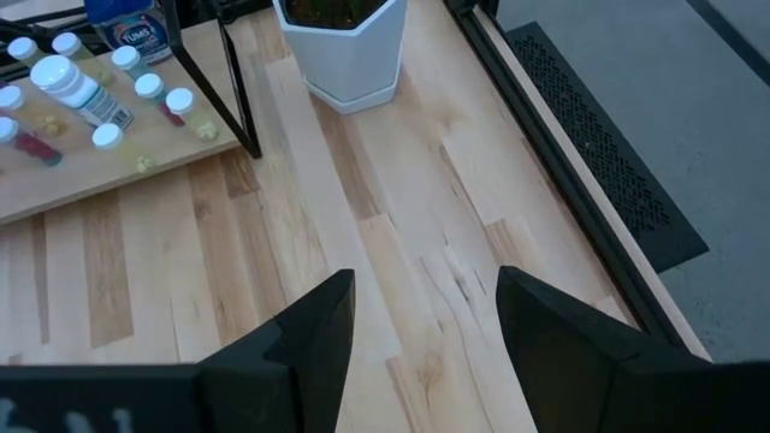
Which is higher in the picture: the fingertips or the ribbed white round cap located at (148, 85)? The ribbed white round cap located at (148, 85).
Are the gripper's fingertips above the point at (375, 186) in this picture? No.
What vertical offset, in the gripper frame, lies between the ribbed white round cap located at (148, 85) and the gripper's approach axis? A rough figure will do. Up: 5 cm.
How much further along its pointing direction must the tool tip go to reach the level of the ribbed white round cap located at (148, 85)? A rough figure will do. 32 cm.
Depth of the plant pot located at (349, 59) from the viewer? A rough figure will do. 40 cm.
